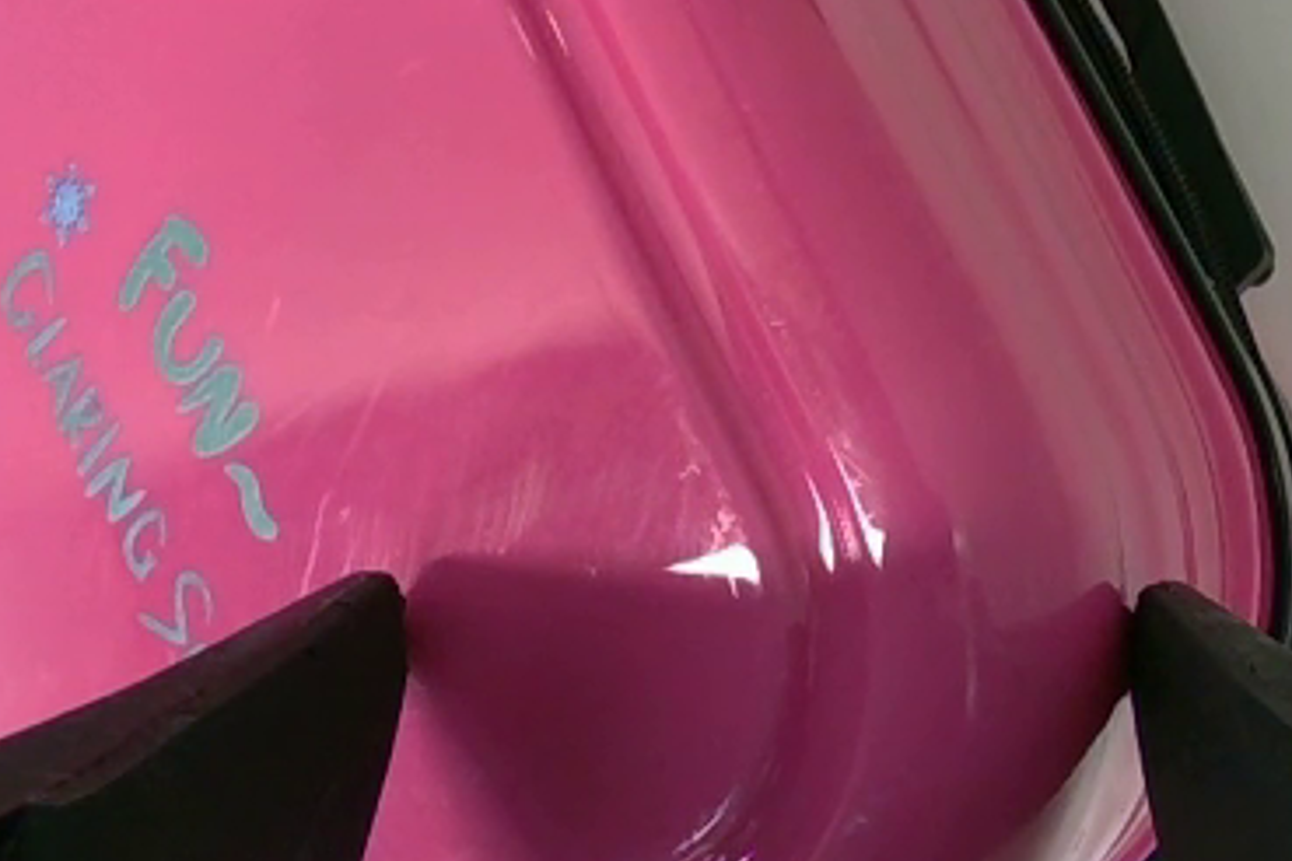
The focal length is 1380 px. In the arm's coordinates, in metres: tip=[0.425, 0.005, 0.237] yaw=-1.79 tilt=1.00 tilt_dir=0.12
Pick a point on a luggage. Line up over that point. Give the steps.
Luggage: pixel (484, 103)
Spot straight below the gripper: (761, 610)
Gap right in the image ≈ -0.019 m
Gap up in the image ≈ 0.051 m
Image right, in the arm's axes = (cos(yaw), sin(yaw)) = (cos(-1.79), sin(-1.79)) = (-0.217, -0.976)
Image up, in the arm's axes = (-sin(yaw), cos(yaw)) = (0.976, -0.217)
Move = gap right * image right + gap up * image up = -0.019 * (-0.217, -0.976) + 0.051 * (0.976, -0.217) = (0.054, 0.007) m
Goal = tip + move = (0.425, 0.005) + (0.054, 0.007) = (0.479, 0.012) m
Distance to move = sqrt(0.054^2 + 0.007^2) = 0.054 m
Lined up before moving (within 0.02 m)? 0.054 >= 0.02, so no
